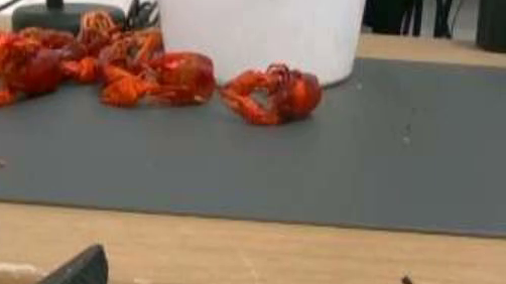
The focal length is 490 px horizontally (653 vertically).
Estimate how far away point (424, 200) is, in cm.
25.1
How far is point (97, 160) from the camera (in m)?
0.278
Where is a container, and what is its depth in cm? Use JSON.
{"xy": [245, 3], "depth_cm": 39.2}
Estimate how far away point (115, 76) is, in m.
0.374
